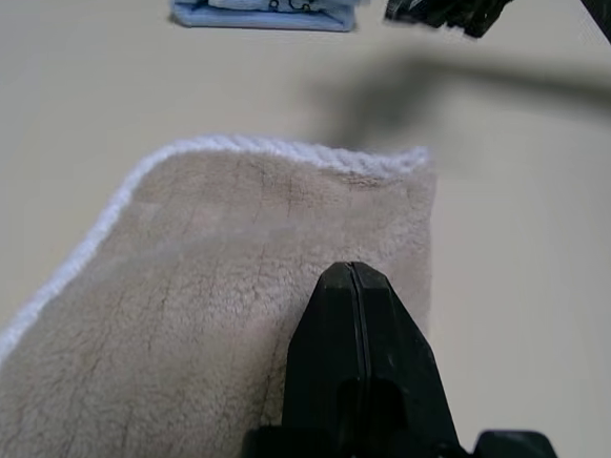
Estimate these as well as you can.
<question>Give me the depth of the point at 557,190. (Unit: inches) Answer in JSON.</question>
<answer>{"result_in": 10.2}</answer>
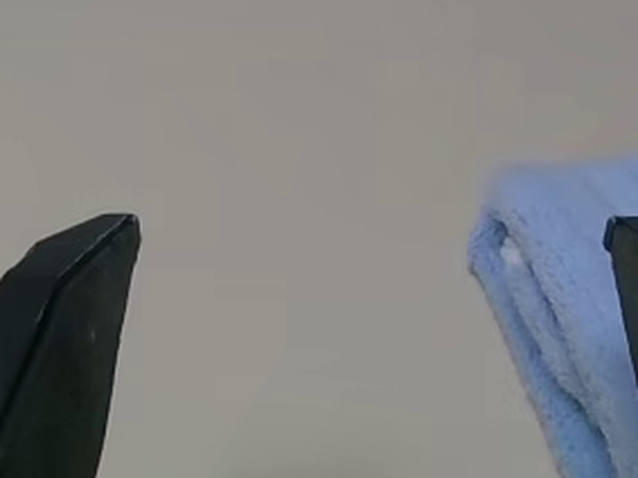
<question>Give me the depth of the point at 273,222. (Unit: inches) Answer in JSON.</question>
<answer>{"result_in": 11.4}</answer>
